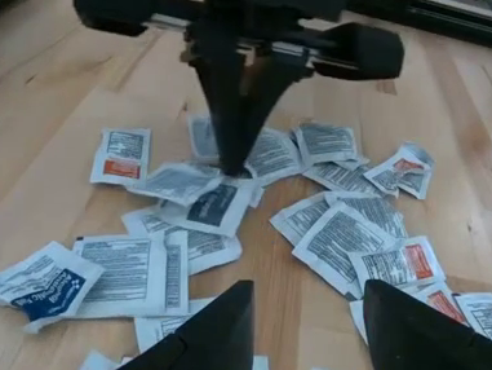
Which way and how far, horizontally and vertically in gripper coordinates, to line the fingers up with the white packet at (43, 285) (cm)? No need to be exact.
left 12 cm; down 4 cm
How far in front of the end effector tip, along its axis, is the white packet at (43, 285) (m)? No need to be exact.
around 0.08 m
